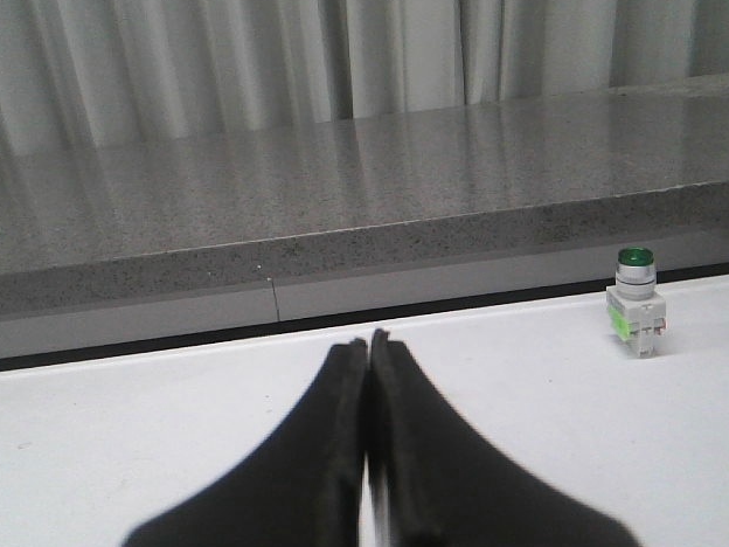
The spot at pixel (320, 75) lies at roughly 1.04 meters from the camera.
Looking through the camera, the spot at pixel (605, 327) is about 0.49 meters away.
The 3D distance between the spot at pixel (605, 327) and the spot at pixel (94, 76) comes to 0.96 meters.
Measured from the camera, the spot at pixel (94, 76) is 1.02 meters away.
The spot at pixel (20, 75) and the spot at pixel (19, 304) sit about 0.70 meters from each other.
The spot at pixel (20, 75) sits 1.02 meters from the camera.
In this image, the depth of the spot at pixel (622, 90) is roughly 1.01 meters.
